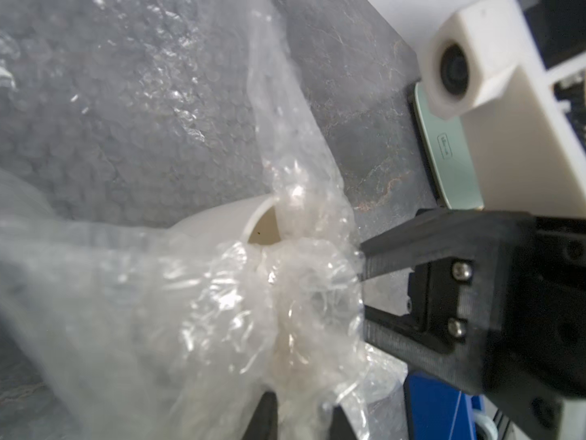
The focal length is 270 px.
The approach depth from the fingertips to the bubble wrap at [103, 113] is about 10.0 cm.
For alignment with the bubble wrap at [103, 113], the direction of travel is left.
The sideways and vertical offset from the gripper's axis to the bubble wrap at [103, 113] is 10.5 cm to the left and 8.1 cm up.
